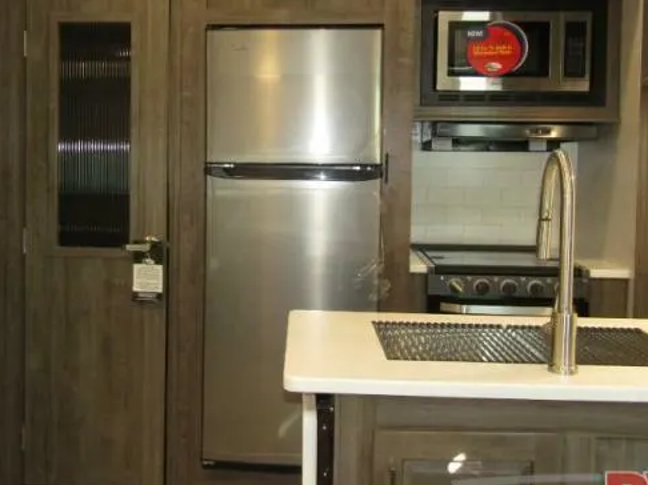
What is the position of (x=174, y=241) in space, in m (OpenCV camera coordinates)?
(-0.57, 0.00, 2.69)

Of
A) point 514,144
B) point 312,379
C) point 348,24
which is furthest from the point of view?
point 514,144

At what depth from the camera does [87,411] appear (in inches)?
109

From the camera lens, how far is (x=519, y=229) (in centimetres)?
340

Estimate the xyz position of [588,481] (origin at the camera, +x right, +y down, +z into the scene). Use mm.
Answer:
(522, 472, 1519)

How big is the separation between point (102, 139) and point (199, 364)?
930mm

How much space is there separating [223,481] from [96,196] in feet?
3.90

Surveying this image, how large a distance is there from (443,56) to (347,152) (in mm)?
612

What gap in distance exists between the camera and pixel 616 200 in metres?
2.99

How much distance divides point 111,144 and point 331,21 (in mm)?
946

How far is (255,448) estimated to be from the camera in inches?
110

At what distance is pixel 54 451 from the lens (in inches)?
109

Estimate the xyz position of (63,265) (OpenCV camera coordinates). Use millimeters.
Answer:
(-996, 90, 2702)

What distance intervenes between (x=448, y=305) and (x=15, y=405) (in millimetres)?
1706

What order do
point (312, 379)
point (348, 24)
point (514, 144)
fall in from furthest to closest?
point (514, 144), point (348, 24), point (312, 379)

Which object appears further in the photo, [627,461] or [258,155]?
[258,155]

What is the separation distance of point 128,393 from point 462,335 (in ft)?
4.86

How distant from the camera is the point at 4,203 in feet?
8.74

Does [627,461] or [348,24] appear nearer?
[627,461]

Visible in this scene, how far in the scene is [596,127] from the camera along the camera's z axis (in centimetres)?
305

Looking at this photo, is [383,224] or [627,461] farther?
[383,224]

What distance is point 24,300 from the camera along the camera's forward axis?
2.71 metres

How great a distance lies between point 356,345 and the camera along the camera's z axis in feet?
5.35
